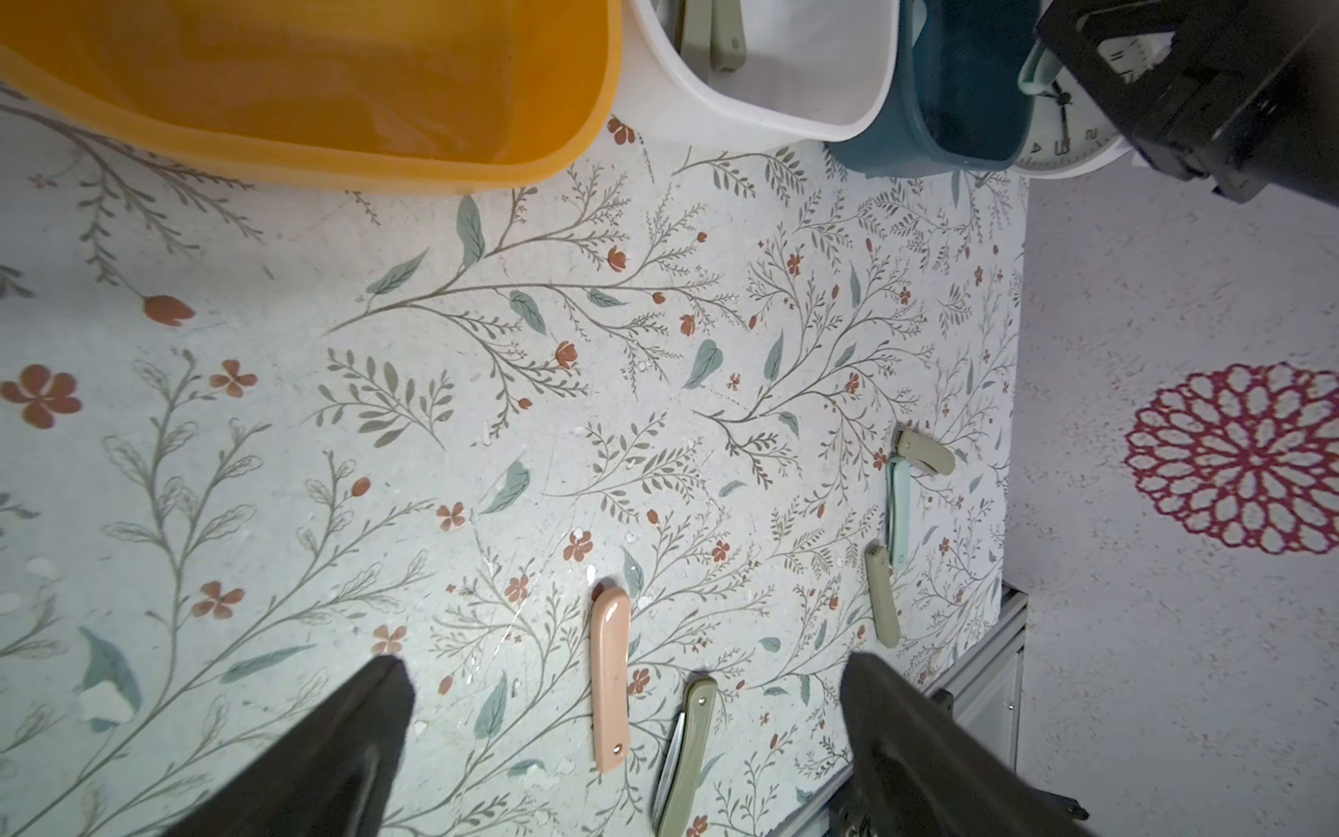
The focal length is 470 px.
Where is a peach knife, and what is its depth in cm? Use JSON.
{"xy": [610, 688], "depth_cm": 26.2}
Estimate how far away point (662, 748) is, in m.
0.302
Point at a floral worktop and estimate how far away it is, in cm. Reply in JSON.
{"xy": [289, 406], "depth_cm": 17.4}
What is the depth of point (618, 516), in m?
0.261
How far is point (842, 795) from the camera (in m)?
0.412
